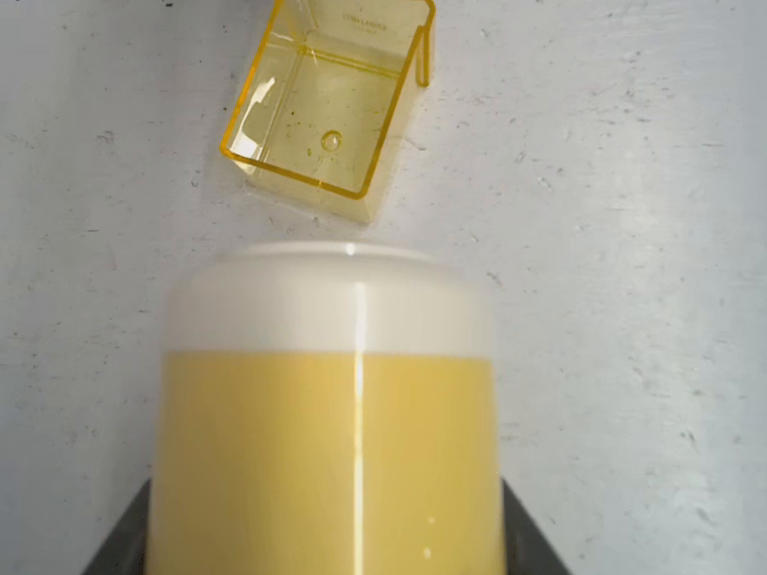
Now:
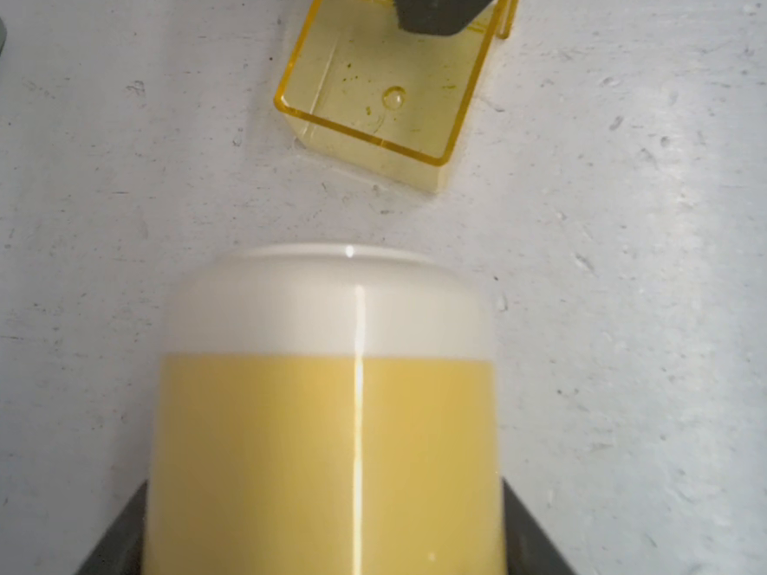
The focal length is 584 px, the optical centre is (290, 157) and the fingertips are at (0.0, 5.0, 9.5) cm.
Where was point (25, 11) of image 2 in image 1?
[7, 72]
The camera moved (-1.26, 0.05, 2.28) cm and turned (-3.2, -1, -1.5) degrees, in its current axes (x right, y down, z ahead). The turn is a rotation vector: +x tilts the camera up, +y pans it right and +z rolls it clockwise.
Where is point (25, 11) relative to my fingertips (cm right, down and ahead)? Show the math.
In image 1: (7, 72)
Lens distortion: small, but non-square pixels can throw off triangulation
Depth by eye ~ 19.5 cm
Right of the camera ~ -8.9 cm
Down from the camera ~ -4.6 cm
From the fingertips = (right, down, depth) - fingertips = (-8.9, -4.6, 19.5) - (0.0, 5.0, 9.5) = (-8.9, -9.6, 10.0) cm
If I closed now, would that point be between the fingertips? no
